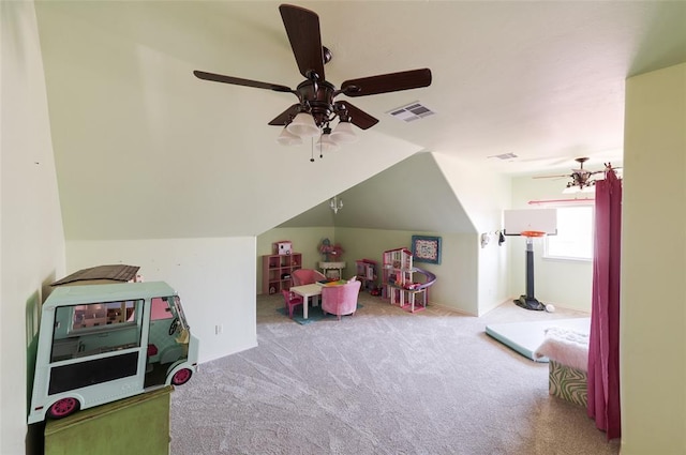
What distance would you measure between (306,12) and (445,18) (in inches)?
29.9

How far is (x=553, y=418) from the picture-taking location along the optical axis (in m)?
2.37

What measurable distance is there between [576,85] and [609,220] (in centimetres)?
106

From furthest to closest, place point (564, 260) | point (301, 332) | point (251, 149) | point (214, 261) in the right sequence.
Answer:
1. point (564, 260)
2. point (301, 332)
3. point (214, 261)
4. point (251, 149)

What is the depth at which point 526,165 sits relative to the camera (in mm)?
4523

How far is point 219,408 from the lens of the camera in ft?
8.17

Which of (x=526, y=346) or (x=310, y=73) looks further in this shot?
(x=526, y=346)

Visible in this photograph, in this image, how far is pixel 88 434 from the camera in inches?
45.8

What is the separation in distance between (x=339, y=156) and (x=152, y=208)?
6.07ft

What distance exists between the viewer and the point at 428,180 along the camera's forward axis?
13.9 ft

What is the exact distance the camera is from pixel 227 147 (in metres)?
2.28

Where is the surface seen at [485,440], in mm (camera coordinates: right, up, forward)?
(1084, -1627, 2113)

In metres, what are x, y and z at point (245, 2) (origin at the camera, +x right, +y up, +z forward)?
(-0.41, 0.95, 1.17)

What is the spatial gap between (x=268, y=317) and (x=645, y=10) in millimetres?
5080

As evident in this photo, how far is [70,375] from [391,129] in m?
2.77

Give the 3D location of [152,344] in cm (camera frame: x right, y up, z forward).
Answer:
(-102, -63, 149)

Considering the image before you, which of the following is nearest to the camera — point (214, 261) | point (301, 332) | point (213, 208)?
point (213, 208)

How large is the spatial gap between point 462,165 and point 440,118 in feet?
6.88

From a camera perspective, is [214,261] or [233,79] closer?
[233,79]

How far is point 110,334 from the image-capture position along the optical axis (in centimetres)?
138

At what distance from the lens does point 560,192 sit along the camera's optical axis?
5.19 metres

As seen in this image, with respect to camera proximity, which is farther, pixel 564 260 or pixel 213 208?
pixel 564 260

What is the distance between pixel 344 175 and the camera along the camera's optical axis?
3.20m
